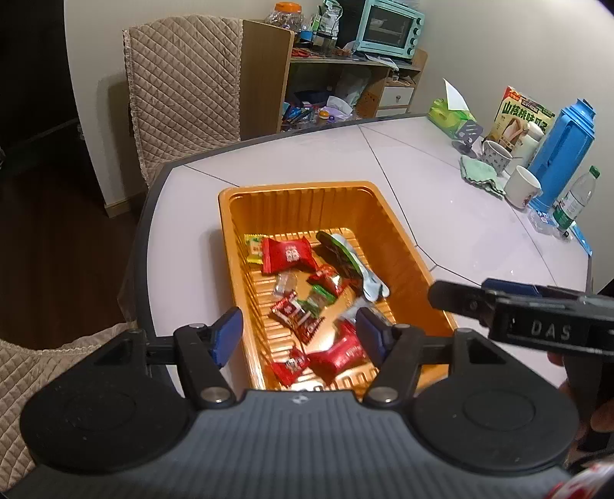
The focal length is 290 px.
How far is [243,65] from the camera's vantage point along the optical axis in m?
1.090

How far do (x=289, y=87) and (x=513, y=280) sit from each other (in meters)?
1.345

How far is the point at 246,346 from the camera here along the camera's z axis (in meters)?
0.222

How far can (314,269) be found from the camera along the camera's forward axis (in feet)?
1.162

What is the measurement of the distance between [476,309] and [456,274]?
311 millimetres

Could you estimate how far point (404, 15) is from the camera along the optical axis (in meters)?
1.013

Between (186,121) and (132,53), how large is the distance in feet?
1.172

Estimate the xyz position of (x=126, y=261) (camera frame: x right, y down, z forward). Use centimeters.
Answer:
(-79.7, 8.8, 114.6)

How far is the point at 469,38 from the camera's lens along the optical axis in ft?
3.075

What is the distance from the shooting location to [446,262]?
415 millimetres

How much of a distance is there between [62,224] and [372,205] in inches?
63.65

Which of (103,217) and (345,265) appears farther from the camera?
(103,217)

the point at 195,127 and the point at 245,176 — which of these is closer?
the point at 245,176

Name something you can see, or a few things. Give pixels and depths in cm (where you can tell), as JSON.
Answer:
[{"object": "green cloth", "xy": [481, 172], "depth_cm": 60.0}, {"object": "pale worktop", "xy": [441, 200], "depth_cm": 52.5}, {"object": "mint toaster oven", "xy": [390, 28], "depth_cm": 108.8}, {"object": "quilted chair", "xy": [180, 77], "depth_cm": 83.4}, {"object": "ribbed orange tray", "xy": [399, 234], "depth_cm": 34.0}, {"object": "blue thermos jug", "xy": [564, 153]}]

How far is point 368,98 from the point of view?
132.0 centimetres

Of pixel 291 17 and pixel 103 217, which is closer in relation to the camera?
pixel 291 17

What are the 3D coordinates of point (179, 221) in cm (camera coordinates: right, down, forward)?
(-17.1, -3.0, 38.4)

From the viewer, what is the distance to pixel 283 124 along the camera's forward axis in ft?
3.686
